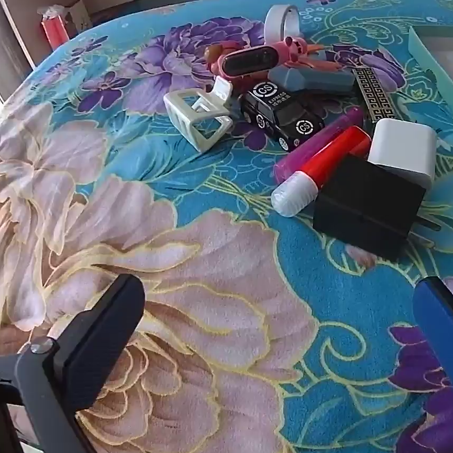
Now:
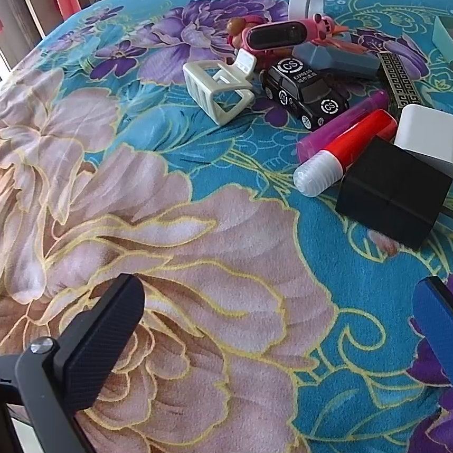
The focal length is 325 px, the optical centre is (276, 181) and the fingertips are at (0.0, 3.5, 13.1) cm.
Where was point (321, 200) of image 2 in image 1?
[299, 219]
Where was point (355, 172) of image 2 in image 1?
[328, 191]
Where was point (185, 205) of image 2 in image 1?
[171, 231]
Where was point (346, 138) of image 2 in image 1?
[320, 157]
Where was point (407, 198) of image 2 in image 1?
[380, 212]
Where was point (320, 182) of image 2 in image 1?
[296, 202]
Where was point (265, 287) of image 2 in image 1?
[249, 305]
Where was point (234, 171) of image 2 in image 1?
[215, 196]
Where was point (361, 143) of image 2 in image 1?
[334, 161]
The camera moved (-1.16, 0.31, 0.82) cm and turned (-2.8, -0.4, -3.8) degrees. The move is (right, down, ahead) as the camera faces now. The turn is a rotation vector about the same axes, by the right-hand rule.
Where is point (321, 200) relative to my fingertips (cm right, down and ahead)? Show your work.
Same point in image 1: (299, 219)
Lens distortion: small
Without the rotation = (299, 219) rotated by (2.8, 0.4, 3.8) degrees = (299, 205)
Shift in x = 299 - 321 = -22 px
Pixels from centre = 299 - 276 = 23 px
Depth = (focal length * move right - pixels from centre * move ahead) / shift = (325 * (-1.16) - 23 * 0.82) / (-22) = (-377 - 18.86) / (-22) = -395.86 / (-22) = 18.0 cm
Right of the camera = (x - centre x) * depth / focal length = (321 - 276) * 18.0 / 325 = 2.5 cm
Down from the camera = (y - centre y) * depth / focal length = (200 - 181) * 18.0 / 325 = 1.1 cm
From the fingertips = (right, down, depth) - fingertips = (2.5, 1.1, 18.0) - (0.0, 3.5, 13.1) = (2.5, -2.4, 4.9) cm
If I closed now, would that point be between the fingertips? no
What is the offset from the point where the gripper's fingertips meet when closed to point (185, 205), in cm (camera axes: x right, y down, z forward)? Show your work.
Same point in image 1: (171, 231)
Lens distortion: too large to triangulate
Depth by eye ~ 18.5 cm
Right of the camera = (x - centre x) * depth / focal length = (185 - 276) * 18.5 / 325 = -5.2 cm
Down from the camera = (y - centre y) * depth / focal length = (205 - 181) * 18.5 / 325 = 1.4 cm
From the fingertips = (right, down, depth) - fingertips = (-5.2, 1.4, 18.5) - (0.0, 3.5, 13.1) = (-5.2, -2.1, 5.4) cm
If I closed now, would that point be between the fingertips? no
